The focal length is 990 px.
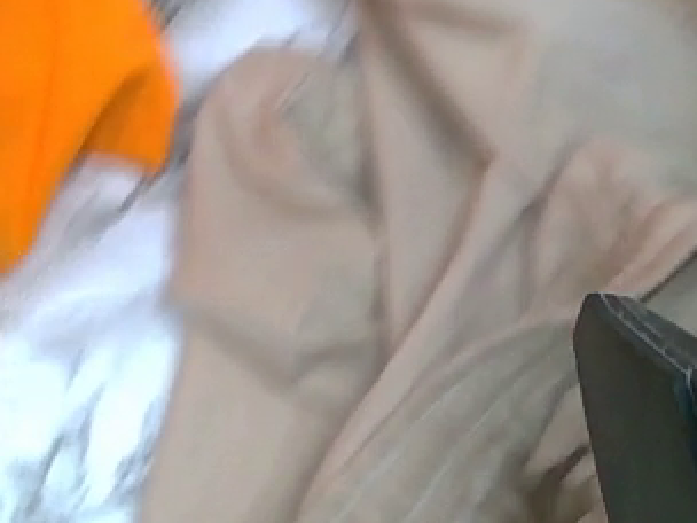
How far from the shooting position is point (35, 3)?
37.0 centimetres

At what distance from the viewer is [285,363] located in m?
0.377

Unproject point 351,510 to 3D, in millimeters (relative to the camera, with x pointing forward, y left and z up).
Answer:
(338, -1, -83)

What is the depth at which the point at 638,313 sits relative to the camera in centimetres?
13.6

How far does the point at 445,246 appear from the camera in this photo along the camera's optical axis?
0.391 meters

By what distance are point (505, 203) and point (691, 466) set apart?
291 mm

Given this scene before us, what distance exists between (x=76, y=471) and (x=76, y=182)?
0.116 meters

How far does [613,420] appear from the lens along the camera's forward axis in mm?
134

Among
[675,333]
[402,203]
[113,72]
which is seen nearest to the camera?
[675,333]

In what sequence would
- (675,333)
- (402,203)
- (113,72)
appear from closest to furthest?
1. (675,333)
2. (113,72)
3. (402,203)

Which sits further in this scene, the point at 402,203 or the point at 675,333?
the point at 402,203

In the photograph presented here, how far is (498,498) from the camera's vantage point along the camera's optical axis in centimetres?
35.9

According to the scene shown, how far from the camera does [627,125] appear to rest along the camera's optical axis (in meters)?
0.418

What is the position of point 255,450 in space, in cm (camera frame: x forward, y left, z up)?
(37.7, 3.5, -7.0)

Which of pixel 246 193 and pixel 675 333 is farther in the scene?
pixel 246 193

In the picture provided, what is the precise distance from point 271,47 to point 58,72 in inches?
3.98

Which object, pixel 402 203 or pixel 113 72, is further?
pixel 402 203

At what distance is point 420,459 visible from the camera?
0.345m

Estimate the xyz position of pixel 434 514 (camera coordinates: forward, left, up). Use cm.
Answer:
(34.4, -2.9, -8.6)

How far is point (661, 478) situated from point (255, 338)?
271 mm

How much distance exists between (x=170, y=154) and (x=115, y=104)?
1.38 inches

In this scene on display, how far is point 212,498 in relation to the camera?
371mm

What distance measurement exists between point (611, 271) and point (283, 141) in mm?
133
